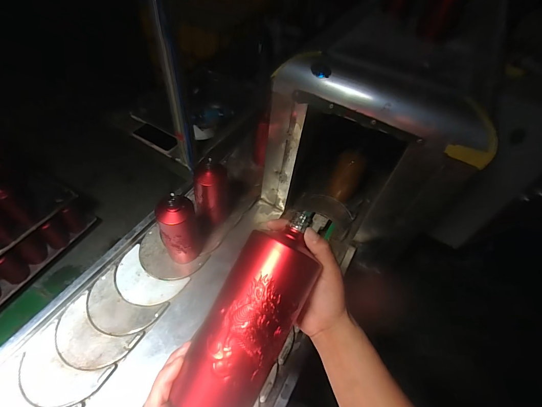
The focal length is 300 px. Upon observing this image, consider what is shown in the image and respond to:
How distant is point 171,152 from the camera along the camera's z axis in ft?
3.365

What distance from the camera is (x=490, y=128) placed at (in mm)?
490

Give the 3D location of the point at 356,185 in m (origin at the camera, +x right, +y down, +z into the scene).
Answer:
(0.264, -0.056, 0.917)

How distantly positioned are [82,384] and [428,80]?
0.878m

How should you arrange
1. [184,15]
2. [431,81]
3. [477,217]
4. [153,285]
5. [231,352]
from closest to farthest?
[231,352], [431,81], [153,285], [477,217], [184,15]

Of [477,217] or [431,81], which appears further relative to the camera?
[477,217]

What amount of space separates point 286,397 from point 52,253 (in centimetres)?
131.2

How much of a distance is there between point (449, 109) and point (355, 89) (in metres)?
0.165

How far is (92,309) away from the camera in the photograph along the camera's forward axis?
0.668 meters

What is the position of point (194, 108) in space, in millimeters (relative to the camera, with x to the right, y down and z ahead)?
(-348, -431, 1351)

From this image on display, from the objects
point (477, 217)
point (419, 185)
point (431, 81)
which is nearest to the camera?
point (431, 81)

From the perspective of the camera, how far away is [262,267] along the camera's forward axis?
28.2cm

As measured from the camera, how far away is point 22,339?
0.609 meters

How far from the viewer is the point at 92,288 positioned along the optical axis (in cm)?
69.3

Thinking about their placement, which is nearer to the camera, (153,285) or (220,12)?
(153,285)

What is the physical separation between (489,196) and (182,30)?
1.612m

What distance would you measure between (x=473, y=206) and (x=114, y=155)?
5.809ft

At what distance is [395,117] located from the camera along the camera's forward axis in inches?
21.32

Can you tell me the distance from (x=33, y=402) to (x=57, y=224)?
97.7 cm

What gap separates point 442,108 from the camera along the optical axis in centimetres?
51.9

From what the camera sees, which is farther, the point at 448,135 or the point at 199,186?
the point at 199,186

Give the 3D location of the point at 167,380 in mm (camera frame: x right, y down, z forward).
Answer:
(-95, 164, 275)

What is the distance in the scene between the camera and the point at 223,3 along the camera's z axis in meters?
1.545
